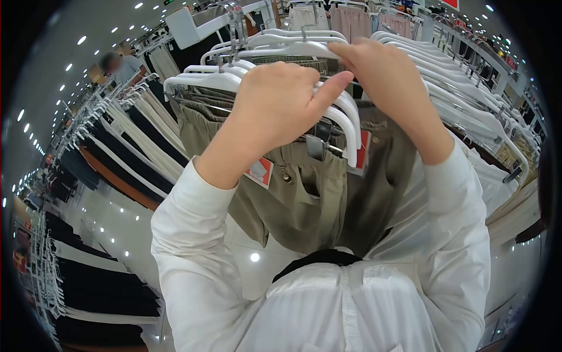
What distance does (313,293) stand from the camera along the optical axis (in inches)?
8.66

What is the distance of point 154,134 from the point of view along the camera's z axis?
110.7 cm

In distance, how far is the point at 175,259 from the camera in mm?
200

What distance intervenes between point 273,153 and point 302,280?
19.1 centimetres

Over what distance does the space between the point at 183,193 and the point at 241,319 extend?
18.2 cm

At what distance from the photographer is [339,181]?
0.227 metres

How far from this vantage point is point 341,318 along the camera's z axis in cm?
17.0

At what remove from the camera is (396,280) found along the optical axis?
19.3 centimetres

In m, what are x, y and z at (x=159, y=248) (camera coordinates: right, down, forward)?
(-0.172, 0.094, 0.206)

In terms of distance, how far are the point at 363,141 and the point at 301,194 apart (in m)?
0.137

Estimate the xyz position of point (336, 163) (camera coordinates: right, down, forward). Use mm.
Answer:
(64, -22, 191)

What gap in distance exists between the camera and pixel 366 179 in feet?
1.038

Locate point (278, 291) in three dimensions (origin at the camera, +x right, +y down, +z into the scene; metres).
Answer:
(0.000, 0.164, 0.238)

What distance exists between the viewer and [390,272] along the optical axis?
210mm

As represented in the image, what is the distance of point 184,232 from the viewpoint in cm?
19.7
